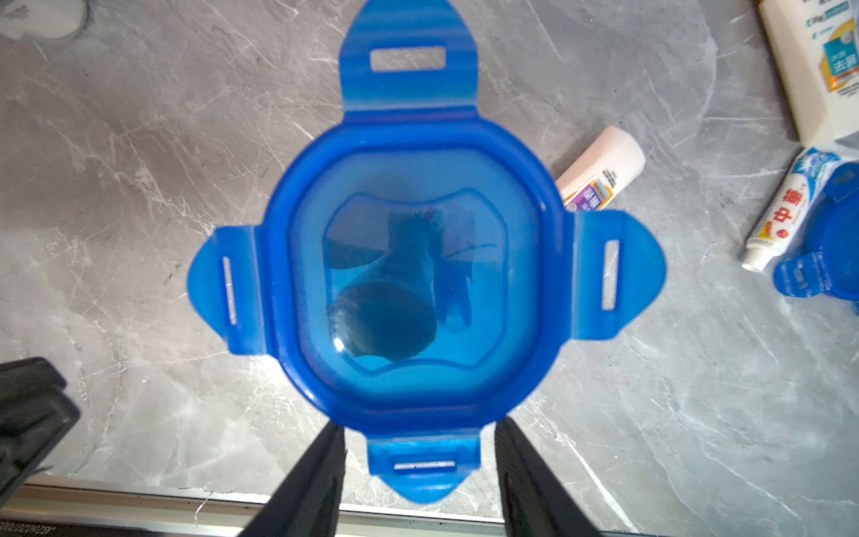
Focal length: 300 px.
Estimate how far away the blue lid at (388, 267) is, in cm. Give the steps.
Physical span ≈ 8.2 cm
Opposite edges: (283, 368), (519, 142)
Apparent span = √((519 - 283)² + (368 - 142)²) = 327 px
Distance from the camera = focal length · physical span / apparent span = 300 · 8.2 / 327 = 7.5 cm
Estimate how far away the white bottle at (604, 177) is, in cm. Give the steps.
Physical span ≈ 3.4 cm
Opposite edges: (581, 155), (619, 191)
Apparent span = √((619 - 581)² + (191 - 155)²) = 52 px
Distance from the camera = focal length · physical span / apparent span = 300 · 3.4 / 52 = 19.6 cm
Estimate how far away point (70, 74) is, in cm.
20.2
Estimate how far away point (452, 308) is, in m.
0.081
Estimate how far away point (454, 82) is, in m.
0.073
